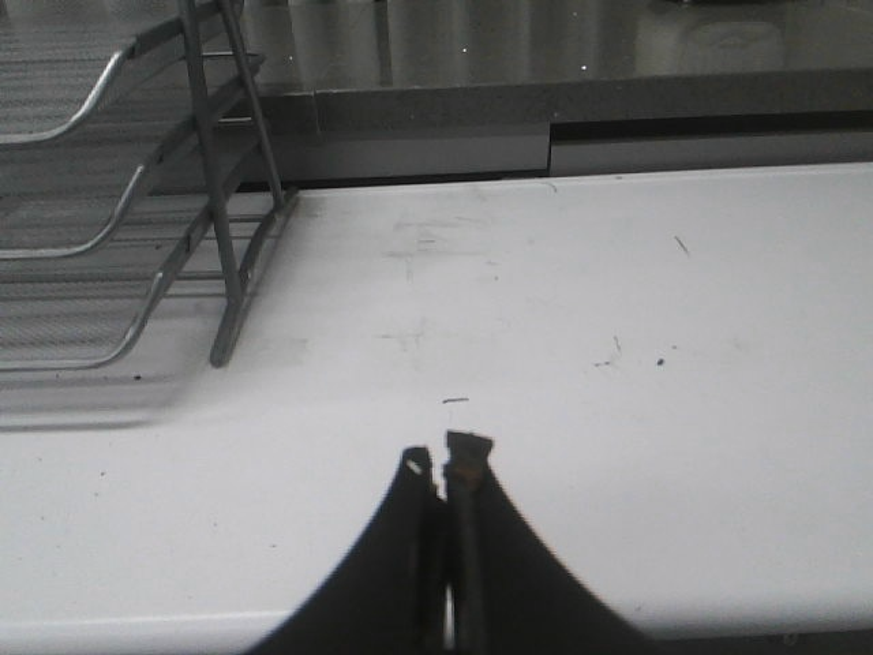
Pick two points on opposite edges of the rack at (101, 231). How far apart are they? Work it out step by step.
Real span ≈ 15.7 cm
Opposite edges: (146, 27), (146, 322)
Span in the image = 322 − 27 = 295 px
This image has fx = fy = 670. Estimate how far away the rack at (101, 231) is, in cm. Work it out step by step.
Distance = focal length × real span ÷ span in the image = 670 × 15.7 ÷ 295 = 35.7 cm
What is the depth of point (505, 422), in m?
0.37
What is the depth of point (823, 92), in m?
0.62
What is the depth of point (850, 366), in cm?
40.2
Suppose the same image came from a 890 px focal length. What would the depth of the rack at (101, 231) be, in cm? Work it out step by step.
Distance = focal length × real span ÷ span in the image = 890 × 15.7 ÷ 295 = 47.4 cm
